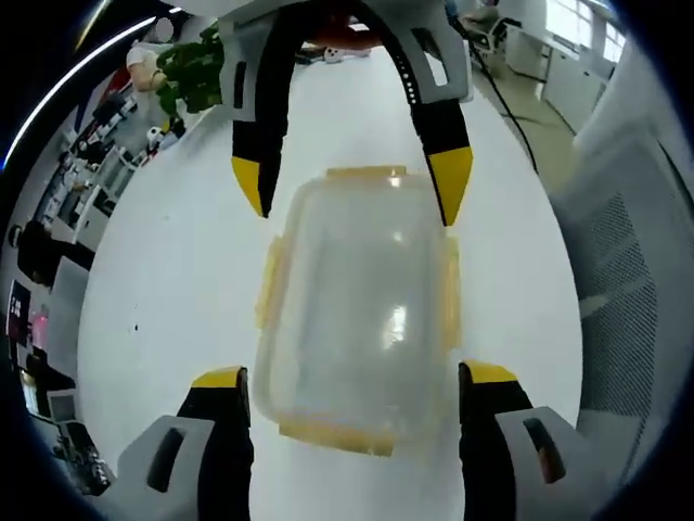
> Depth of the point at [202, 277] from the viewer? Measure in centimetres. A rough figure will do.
Estimated at 24 centimetres.
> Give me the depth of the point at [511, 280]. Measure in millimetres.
Around 174 millimetres.
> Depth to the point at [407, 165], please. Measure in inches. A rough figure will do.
Roughly 10 inches from the viewpoint.
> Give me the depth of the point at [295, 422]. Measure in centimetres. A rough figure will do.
Maybe 16 centimetres.
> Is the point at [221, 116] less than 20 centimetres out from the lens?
No.
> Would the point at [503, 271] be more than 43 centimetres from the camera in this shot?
No.
